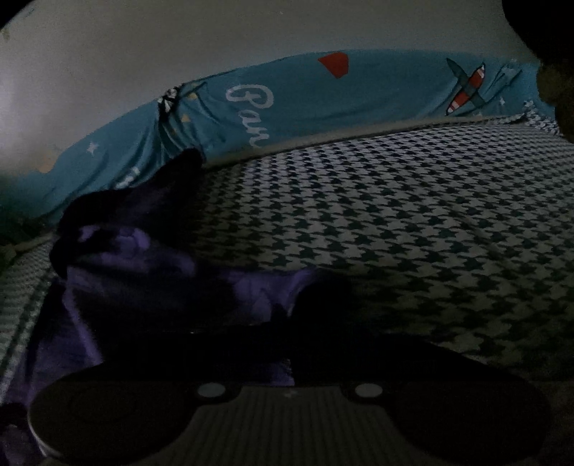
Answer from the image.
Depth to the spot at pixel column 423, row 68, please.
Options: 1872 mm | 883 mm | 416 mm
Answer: 416 mm
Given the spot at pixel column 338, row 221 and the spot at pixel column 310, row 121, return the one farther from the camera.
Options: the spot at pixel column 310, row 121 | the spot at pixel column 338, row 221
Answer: the spot at pixel column 310, row 121
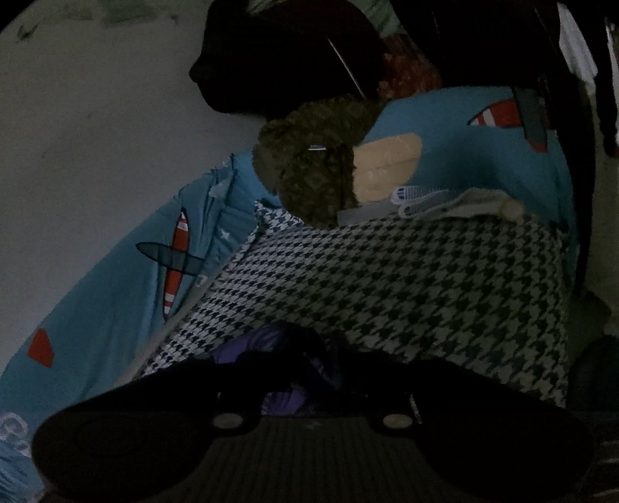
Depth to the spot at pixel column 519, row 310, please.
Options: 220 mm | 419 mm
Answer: 220 mm
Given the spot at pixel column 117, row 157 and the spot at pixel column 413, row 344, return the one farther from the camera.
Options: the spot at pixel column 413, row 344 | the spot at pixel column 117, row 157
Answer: the spot at pixel column 117, row 157
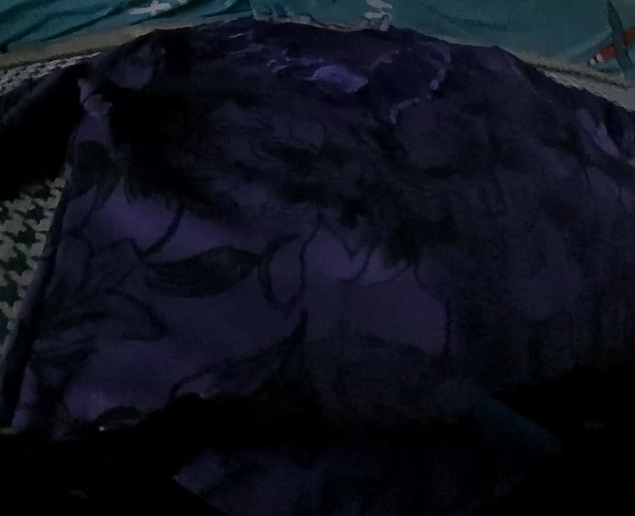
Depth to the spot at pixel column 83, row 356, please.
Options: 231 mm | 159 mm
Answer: 159 mm
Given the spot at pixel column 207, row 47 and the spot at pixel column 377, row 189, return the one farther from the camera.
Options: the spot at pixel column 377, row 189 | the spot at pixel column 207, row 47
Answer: the spot at pixel column 207, row 47
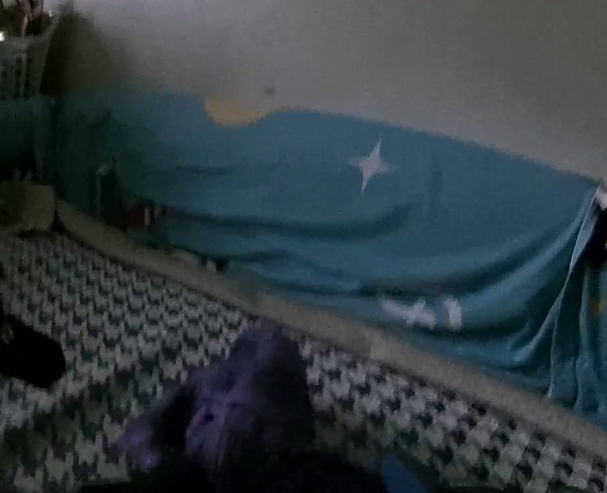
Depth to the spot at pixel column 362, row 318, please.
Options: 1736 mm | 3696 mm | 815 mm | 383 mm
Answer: 383 mm
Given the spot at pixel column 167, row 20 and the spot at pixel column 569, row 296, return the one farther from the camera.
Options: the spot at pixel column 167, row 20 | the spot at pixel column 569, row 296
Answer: the spot at pixel column 167, row 20
